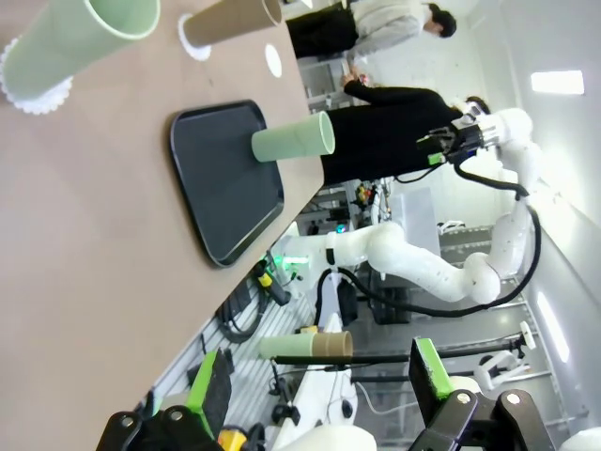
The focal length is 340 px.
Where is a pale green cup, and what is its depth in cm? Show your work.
Location: (310, 136)
Edge pixels: (252, 141), (332, 132)
Size in pixels = sqrt((332 - 252)^2 + (141 - 132)^2) = 81 px
Actual size: about 16.8 cm
Depth = focal length * actual size / size in pixels = 340 * 16.8 / 81 = 70.5 cm
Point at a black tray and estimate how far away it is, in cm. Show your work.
Location: (232, 192)
Edge pixels: (209, 107), (248, 246)
Size in pixels = sqrt((248 - 209)^2 + (246 - 107)^2) = 144 px
Actual size: about 26.3 cm
Depth = focal length * actual size / size in pixels = 340 * 26.3 / 144 = 62.1 cm
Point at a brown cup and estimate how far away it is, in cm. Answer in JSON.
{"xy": [329, 345], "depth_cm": 83.7}
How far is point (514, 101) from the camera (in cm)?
343.9
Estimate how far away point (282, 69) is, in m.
0.92
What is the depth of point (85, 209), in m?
0.32
